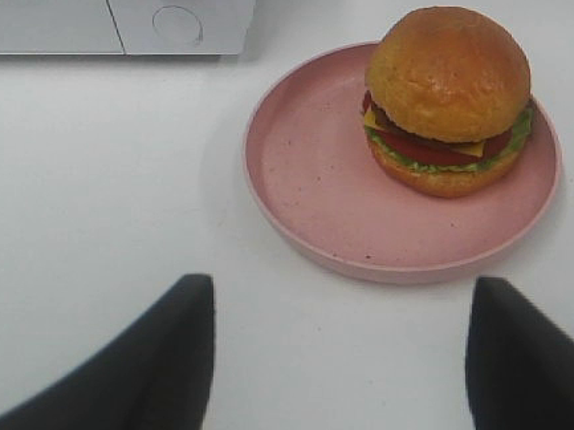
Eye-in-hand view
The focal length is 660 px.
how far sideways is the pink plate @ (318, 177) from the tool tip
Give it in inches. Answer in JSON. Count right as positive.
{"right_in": -0.4}
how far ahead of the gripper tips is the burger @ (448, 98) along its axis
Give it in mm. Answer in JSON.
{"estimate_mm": 275}
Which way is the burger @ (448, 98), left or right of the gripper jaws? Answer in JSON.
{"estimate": "right"}
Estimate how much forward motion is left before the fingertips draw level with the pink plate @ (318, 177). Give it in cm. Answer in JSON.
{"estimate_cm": 32.7}
